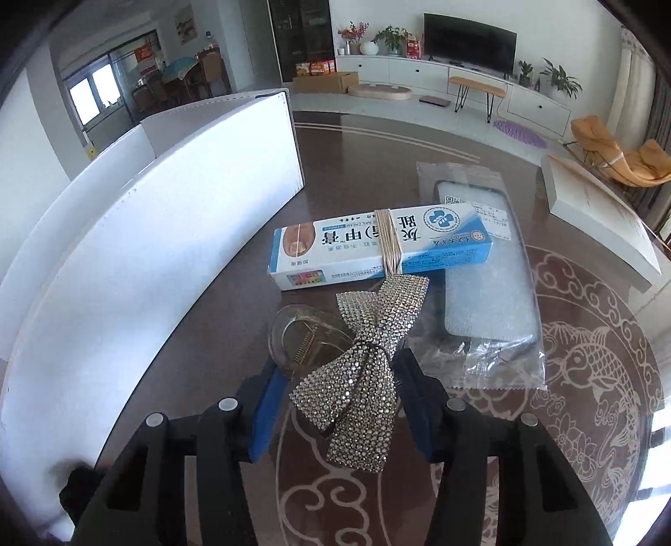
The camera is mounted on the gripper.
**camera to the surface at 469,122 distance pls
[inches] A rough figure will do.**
about 61 in

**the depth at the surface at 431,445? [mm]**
about 62 mm

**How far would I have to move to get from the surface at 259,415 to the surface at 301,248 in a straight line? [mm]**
about 111 mm

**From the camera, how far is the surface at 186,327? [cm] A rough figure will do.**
about 17 cm

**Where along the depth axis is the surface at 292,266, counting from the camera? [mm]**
about 155 mm

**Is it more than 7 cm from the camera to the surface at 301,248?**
yes

